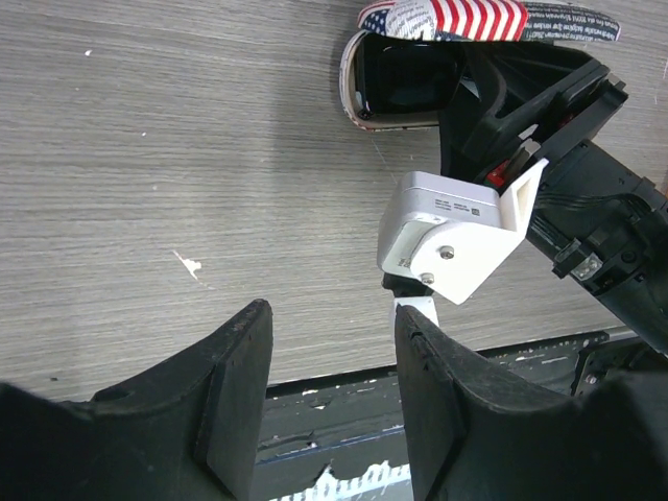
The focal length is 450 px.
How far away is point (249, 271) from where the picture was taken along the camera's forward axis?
301 mm

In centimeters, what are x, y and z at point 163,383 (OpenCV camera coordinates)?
(-3.0, 2.3, 7.8)

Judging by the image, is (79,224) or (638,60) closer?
(79,224)

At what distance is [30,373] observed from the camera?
0.876ft

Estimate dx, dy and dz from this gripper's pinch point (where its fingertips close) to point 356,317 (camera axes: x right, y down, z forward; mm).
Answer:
(18, 33, 200)

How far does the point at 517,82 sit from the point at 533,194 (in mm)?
90

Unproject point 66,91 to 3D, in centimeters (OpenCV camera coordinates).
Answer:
(-13.5, -8.0, 22.7)

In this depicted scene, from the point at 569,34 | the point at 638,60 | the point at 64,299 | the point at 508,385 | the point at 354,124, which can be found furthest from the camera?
the point at 638,60

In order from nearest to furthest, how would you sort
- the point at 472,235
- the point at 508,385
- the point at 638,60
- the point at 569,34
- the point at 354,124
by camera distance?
1. the point at 508,385
2. the point at 472,235
3. the point at 569,34
4. the point at 354,124
5. the point at 638,60

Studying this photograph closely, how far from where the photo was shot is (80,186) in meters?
0.244

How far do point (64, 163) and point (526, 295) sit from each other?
0.382m

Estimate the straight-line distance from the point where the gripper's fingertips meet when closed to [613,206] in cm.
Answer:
14.3

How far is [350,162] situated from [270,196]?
0.192ft

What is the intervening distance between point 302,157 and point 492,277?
0.209 meters

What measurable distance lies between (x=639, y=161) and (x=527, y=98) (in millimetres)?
273

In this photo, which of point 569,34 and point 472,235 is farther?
point 569,34

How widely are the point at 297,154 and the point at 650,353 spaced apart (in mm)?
472

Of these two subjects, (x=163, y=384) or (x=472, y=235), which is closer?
(x=163, y=384)

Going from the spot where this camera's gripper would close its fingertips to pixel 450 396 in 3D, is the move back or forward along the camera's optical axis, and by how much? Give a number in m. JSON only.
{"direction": "back", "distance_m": 0.075}

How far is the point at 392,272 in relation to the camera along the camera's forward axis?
186mm

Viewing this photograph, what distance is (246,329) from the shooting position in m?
0.112

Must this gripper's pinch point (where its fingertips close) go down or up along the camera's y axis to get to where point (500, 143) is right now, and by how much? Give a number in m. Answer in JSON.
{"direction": "up", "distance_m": 0.067}

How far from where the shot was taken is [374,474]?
0.415 metres

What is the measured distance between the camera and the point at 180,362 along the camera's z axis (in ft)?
0.299

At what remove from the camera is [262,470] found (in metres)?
0.361

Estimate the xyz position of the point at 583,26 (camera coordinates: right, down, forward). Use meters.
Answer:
(0.135, -0.121, 0.240)

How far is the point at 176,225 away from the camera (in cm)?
27.2
